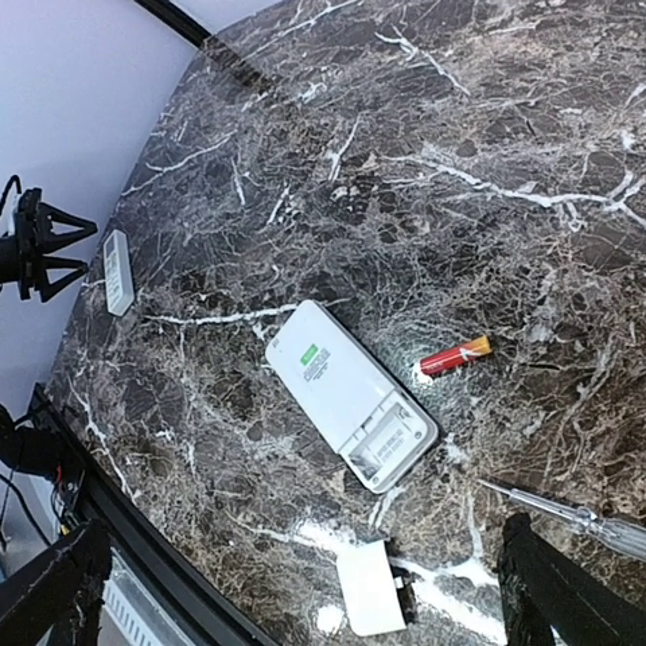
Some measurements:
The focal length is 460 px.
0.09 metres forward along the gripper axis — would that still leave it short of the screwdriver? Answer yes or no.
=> no
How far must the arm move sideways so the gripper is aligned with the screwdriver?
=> About 0.155 metres right, I think.
